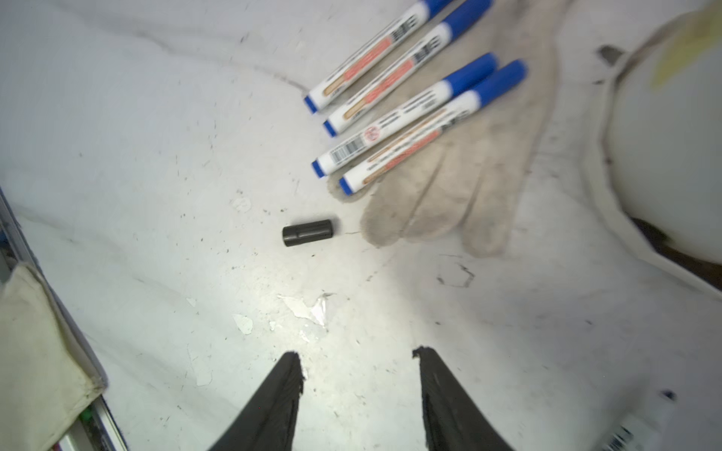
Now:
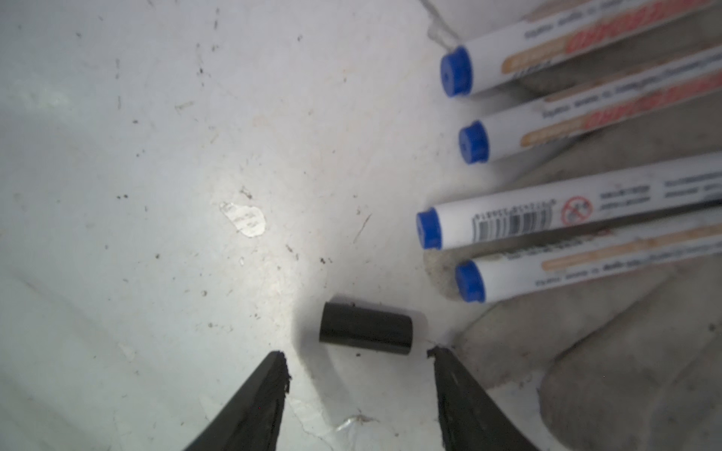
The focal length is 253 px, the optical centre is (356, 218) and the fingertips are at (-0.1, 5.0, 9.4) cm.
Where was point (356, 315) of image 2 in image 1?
[299, 227]
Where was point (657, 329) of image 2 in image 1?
[450, 175]
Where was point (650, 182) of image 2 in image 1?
[396, 110]
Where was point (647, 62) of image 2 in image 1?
[380, 71]
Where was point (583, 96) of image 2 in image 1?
[359, 92]
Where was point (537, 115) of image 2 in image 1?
[345, 105]
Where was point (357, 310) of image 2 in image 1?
[299, 225]
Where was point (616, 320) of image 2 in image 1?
[432, 180]
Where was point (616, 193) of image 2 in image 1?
[384, 119]
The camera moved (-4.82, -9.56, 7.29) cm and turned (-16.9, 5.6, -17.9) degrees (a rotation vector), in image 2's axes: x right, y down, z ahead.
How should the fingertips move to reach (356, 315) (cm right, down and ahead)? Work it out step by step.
In image 1: (299, 227)
Lens distortion: small
With the camera's turn undone = (299, 227) rotated by (16.9, -5.6, 17.9) degrees = (282, 127)
Parallax in y = 127 - 315 = -188 px
Pixels from centre = 127 - 218 = -91 px
Depth = (focal length * move down - pixels from centre * move ahead) / parallax = (253 * (-9.56) - (-91) * 7.29) / (-188) = (-2418.68 - (-663.39)) / (-188) = -1755.29 / (-188) = 9.3 cm
Right of the camera ≈ 0.0 cm
Down from the camera ≈ 3.3 cm
From the fingertips = (right, down, depth) - fingertips = (0.0, 3.3, 9.3) - (-0.1, 5.0, 9.4) = (0.1, -1.7, -0.1) cm
Is that point where the fingertips would close? maybe
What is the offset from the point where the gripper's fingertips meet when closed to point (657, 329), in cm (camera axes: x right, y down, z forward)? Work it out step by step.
In image 1: (450, 175)
Lens distortion: small
With the camera's turn undone = (450, 175) rotated by (16.9, -5.6, 17.9) degrees = (450, 126)
Parallax in x = 450 - 657 = -207 px
Pixels from centre = 450 - 356 = 94 px
Depth = (focal length * move right - pixels from centre * move ahead) / parallax = (253 * (-4.82) - 94 * 7.29) / (-207) = (-1219.46 - 685.26) / (-207) = -1904.72 / (-207) = 9.2 cm
Right of the camera ≈ 10.9 cm
Down from the camera ≈ 3.8 cm
From the fingertips = (right, down, depth) - fingertips = (10.9, 3.8, 9.2) - (-0.1, 5.0, 9.4) = (11.0, -1.2, -0.2) cm
Is that point where the fingertips would close? no
